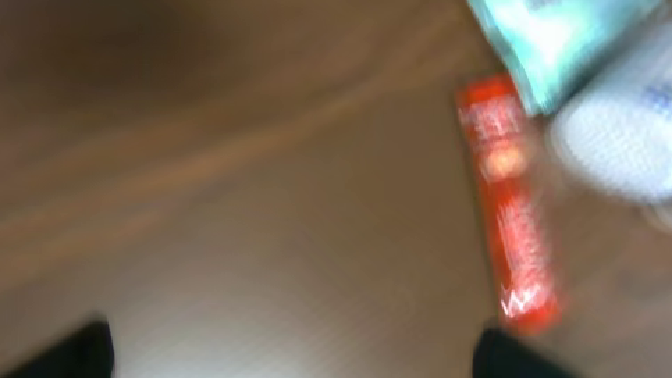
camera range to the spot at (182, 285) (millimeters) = 229
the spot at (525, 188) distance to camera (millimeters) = 301
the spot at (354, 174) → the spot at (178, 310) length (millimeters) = 121
